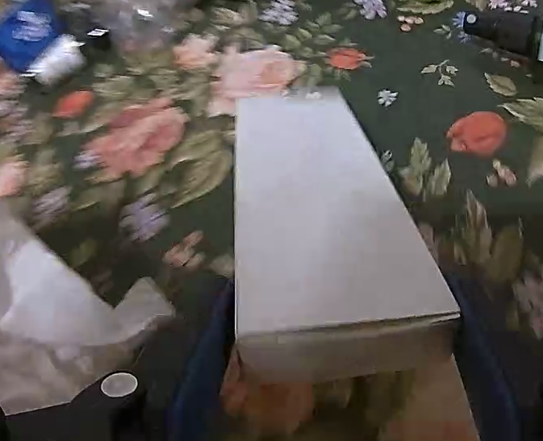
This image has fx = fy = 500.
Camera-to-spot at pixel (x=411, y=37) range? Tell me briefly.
Around 253 mm.

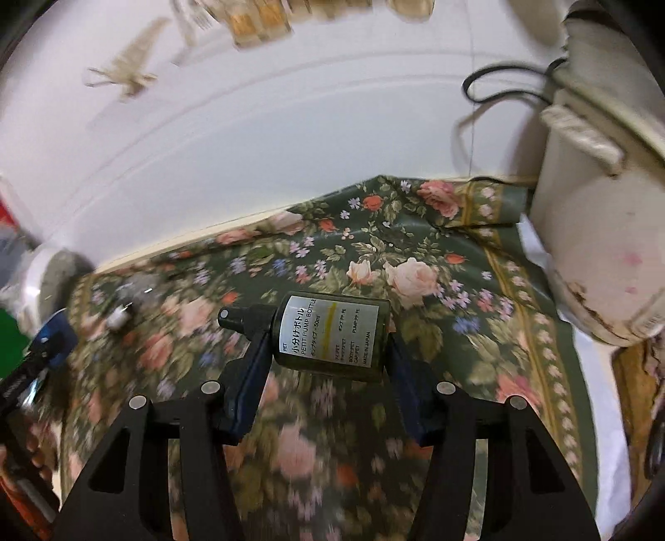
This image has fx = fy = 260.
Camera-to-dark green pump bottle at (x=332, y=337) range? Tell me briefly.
Around 104 mm.

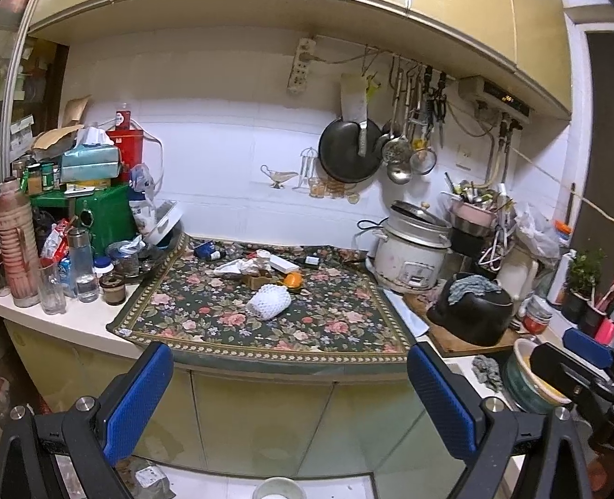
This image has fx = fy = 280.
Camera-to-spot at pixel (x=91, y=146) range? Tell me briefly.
Around 634 mm.

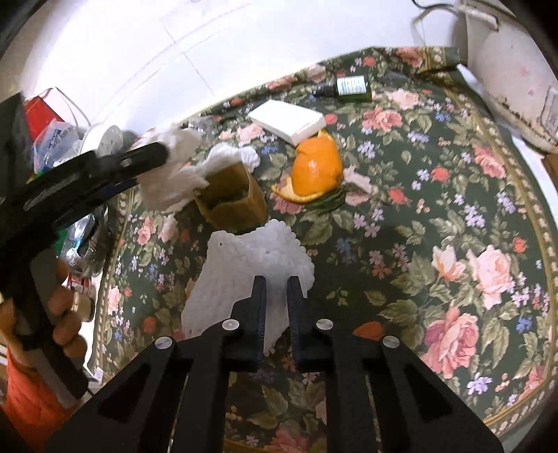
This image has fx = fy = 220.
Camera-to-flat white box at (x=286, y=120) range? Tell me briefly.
Around 249 mm.

